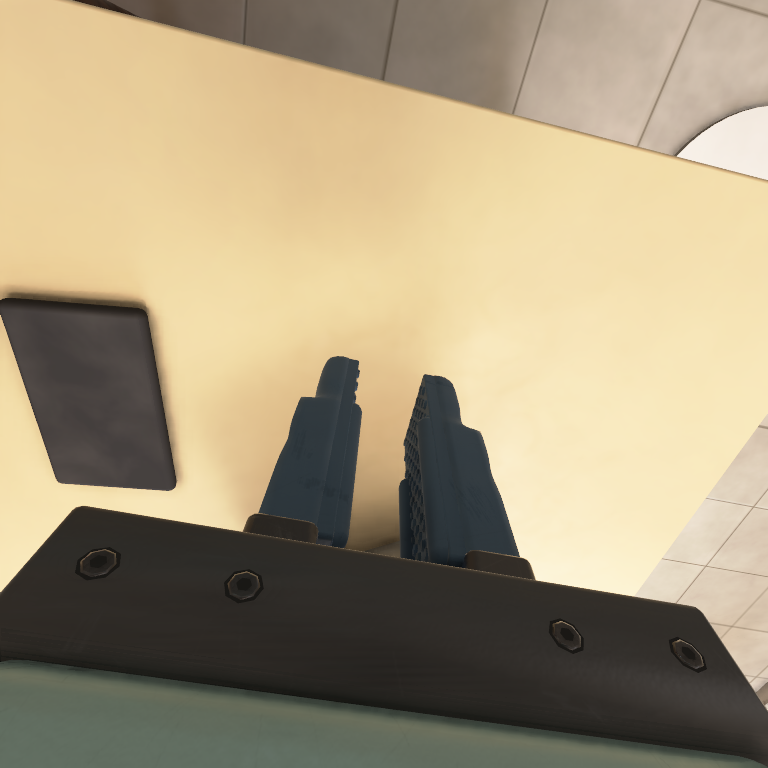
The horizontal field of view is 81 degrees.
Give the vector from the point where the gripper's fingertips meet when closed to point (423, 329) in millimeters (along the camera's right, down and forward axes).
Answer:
(23, -37, 105)

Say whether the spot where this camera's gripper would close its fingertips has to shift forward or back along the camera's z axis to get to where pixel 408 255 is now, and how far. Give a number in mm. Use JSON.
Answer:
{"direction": "forward", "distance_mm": 85}

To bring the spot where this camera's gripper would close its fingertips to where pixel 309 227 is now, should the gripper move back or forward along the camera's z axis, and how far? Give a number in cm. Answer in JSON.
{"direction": "forward", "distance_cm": 7.9}

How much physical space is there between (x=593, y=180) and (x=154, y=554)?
0.242m

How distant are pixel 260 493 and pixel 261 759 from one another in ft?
0.950

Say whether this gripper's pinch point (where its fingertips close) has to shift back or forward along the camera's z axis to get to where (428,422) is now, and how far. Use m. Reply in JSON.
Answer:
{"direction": "back", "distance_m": 0.032}

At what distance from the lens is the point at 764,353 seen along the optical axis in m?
0.263

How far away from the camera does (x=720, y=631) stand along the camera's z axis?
5.106 ft

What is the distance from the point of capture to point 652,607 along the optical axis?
68 millimetres

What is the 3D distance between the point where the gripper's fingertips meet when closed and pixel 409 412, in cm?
13.3

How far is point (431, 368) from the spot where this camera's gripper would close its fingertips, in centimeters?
12.1

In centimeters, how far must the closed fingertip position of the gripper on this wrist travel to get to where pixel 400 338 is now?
11.3

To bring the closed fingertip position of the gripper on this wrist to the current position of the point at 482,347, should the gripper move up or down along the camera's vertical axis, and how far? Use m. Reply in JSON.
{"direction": "up", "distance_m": 0.028}

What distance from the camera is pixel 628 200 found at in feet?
0.737

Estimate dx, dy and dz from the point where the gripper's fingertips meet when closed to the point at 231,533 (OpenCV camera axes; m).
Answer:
(-0.021, 0.015, -0.090)

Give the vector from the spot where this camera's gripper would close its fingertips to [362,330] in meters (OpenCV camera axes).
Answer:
(-0.012, -0.037, 0.105)

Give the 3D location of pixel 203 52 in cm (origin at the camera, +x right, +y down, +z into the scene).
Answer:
(-7.9, -14.6, 19.8)

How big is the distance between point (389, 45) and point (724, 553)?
1.627 meters

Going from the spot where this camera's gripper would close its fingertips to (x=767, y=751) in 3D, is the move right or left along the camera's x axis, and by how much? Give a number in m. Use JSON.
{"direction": "right", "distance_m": 0.046}

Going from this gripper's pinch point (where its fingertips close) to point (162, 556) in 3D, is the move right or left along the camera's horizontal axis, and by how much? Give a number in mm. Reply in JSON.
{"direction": "left", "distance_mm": 28}
